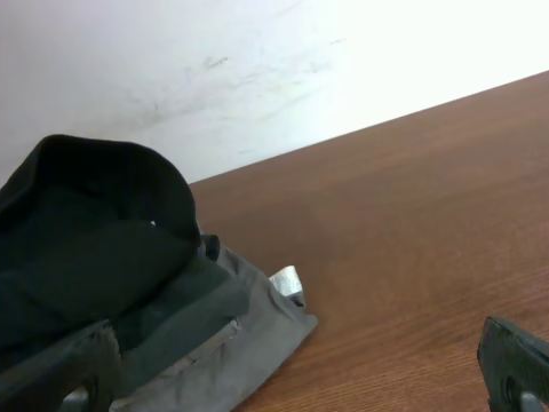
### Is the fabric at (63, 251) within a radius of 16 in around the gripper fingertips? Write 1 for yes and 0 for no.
1

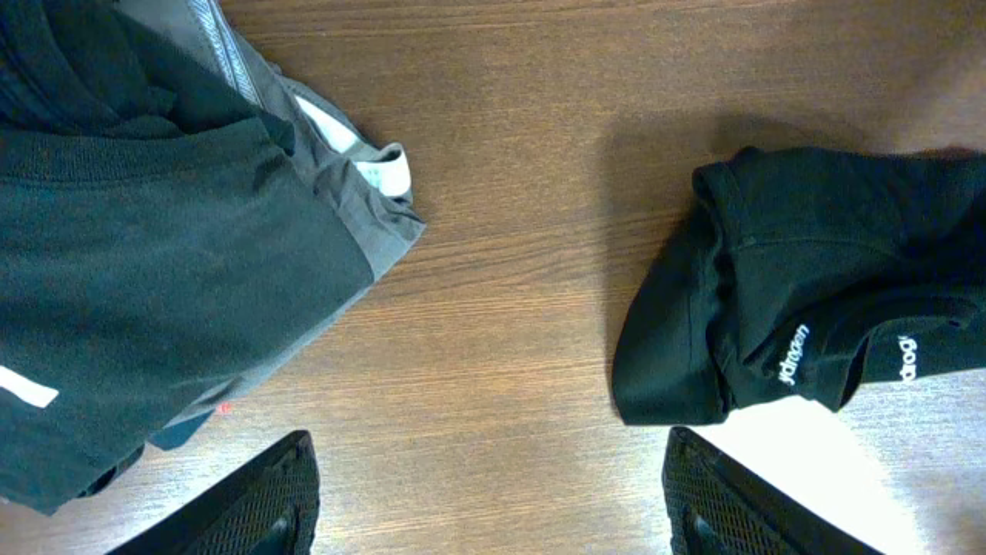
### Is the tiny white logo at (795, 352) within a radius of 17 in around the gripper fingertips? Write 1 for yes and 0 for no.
1

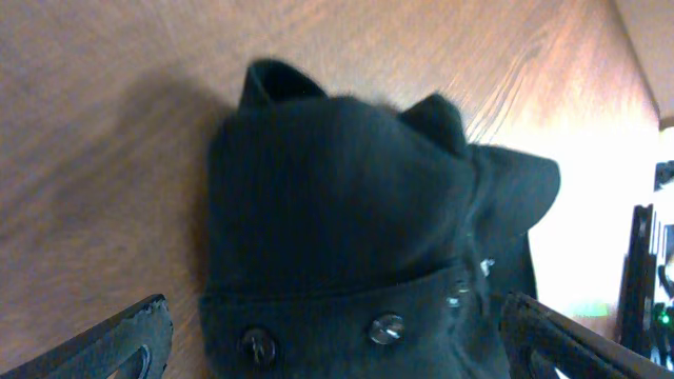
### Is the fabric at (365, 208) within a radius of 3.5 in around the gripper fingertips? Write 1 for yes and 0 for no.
1

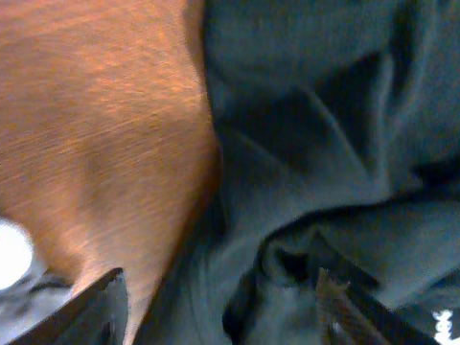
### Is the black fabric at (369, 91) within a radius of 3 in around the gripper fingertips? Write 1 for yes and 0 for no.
0

